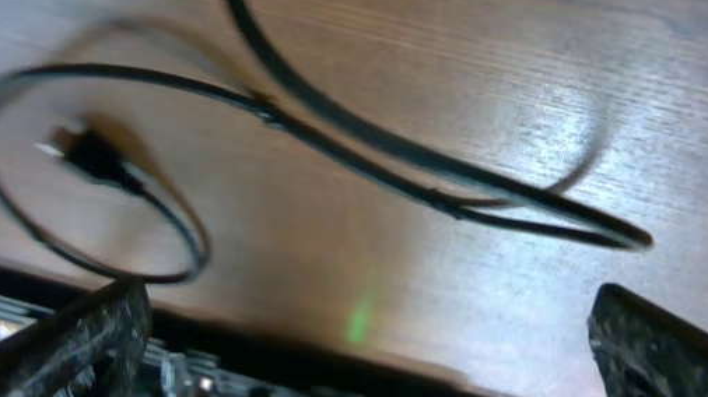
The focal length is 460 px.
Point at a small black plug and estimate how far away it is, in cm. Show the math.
Location: (84, 150)
Edges: (84, 176), (108, 140)
Span in pixels = sqrt((108 - 84)**2 + (176 - 140)**2) = 43 px
Physical span ~ 2.2 cm
Depth = focal length * physical span / span in pixels = 460 * 2.2 / 43 = 23.5 cm
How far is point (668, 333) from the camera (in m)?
0.073
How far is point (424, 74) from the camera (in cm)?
17.4
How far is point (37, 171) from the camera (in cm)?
27.6
